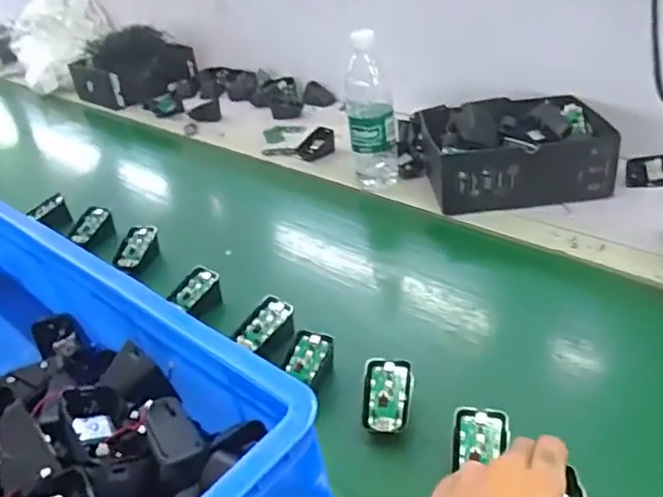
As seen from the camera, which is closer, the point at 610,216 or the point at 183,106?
the point at 610,216

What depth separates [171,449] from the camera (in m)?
0.424

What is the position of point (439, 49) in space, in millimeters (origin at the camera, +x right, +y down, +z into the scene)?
(205, -376, 1123)

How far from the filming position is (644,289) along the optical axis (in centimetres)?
64.6

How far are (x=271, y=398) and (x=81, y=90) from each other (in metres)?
1.334

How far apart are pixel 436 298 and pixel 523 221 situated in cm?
20.5

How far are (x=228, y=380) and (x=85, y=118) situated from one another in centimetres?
136.3

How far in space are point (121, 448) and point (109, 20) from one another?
1679mm

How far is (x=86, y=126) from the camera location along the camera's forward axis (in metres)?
1.624

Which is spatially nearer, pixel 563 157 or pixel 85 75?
pixel 563 157

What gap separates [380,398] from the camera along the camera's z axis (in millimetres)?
538

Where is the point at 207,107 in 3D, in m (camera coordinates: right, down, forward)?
(-0.267, -0.305, 1.314)

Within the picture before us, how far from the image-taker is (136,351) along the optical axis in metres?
0.501

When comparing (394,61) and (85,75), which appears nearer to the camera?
(394,61)

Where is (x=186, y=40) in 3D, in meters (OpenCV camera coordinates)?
(-0.400, -0.576, 1.681)

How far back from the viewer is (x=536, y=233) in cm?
76.4

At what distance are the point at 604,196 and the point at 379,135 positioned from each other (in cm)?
32.6

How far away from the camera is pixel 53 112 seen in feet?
5.227

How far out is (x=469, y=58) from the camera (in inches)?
43.58

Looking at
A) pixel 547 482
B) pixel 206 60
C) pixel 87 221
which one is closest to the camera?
pixel 547 482

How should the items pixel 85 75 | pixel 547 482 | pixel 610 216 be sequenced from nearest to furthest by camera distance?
pixel 547 482
pixel 610 216
pixel 85 75

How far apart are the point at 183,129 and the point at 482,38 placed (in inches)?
24.36

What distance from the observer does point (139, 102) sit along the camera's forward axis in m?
1.483
